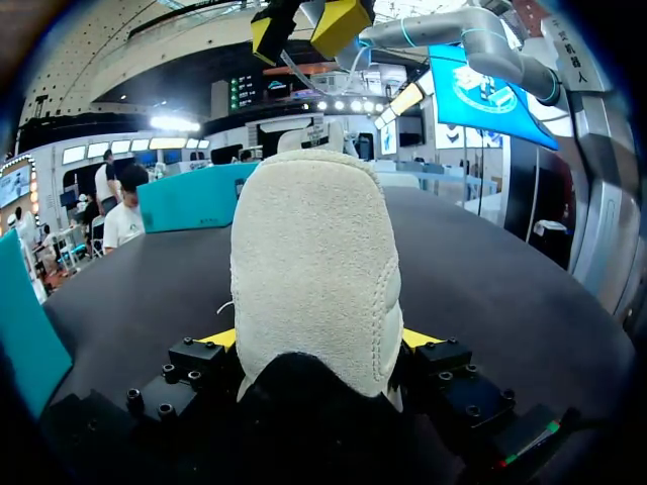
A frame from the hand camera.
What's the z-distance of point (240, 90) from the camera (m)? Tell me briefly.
About 4.72 meters from the camera.
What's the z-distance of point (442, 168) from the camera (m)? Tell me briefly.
About 1.98 meters from the camera.
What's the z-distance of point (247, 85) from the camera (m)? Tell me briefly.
About 4.66 meters from the camera.
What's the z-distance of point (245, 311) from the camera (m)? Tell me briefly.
About 0.07 meters from the camera.
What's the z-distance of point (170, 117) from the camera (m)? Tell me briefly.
About 4.35 meters from the camera.
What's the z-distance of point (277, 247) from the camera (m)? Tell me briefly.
About 0.07 meters from the camera.
